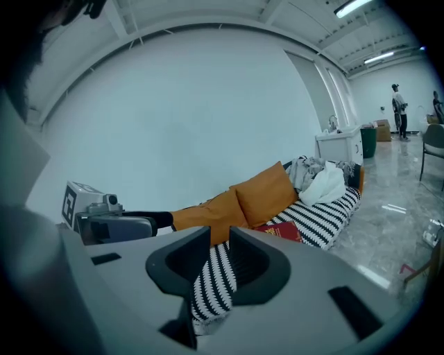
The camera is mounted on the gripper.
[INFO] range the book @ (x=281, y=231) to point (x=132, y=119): 54.2 inches
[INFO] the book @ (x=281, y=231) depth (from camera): 21.3 inches
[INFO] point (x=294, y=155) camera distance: 40.5 inches
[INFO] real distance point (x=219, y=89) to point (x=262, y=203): 40.9 inches
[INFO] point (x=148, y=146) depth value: 28.2 inches
